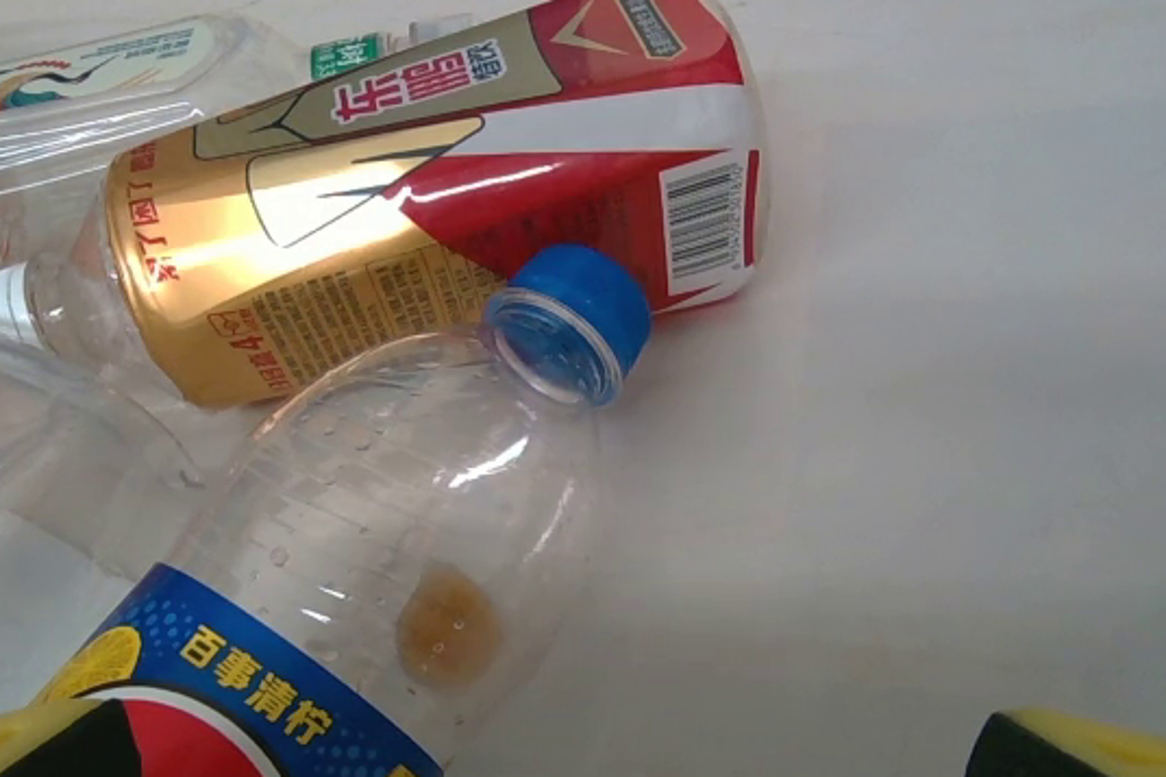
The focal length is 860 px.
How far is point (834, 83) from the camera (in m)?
0.264
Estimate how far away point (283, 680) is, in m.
0.114
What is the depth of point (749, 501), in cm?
18.1
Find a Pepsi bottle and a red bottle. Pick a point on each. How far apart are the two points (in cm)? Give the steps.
Pepsi bottle: at (336, 658), depth ≈ 12.0 cm
Red bottle: at (477, 157), depth ≈ 17.0 cm
Offset across the image ≈ 8.8 cm
Depth offset = 17.0 - 12.0 = 5.0 cm
Straight-line distance = √(offset across the image² + depth offset²) = √(8.8² + 5.0²) = 10.1 cm
